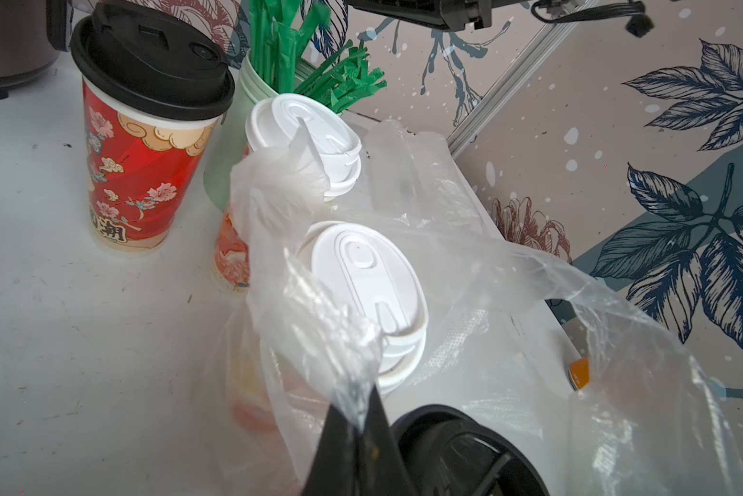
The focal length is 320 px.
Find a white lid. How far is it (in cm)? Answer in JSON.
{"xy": [273, 123], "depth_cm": 20.9}
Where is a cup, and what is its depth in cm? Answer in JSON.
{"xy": [158, 82], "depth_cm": 17.8}
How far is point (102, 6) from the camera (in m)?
0.178
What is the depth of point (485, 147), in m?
0.894
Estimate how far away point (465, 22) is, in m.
0.200
